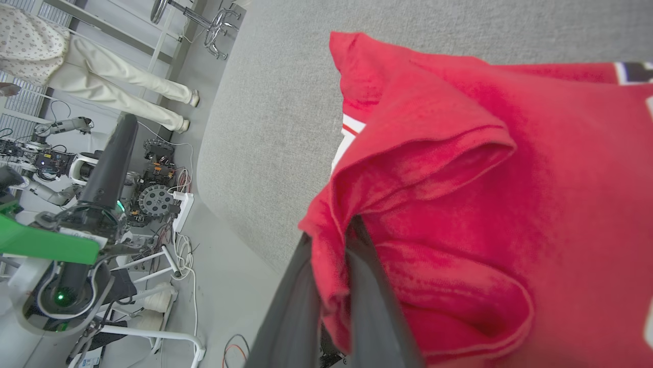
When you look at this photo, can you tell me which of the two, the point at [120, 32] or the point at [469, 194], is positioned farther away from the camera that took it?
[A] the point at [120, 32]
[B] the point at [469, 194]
A
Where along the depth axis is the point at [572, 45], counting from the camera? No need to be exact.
4 inches.
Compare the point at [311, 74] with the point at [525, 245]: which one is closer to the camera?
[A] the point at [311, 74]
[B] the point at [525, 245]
B
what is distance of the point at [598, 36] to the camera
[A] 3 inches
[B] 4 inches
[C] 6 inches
B
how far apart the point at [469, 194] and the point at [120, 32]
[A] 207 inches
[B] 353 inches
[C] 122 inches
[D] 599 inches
C
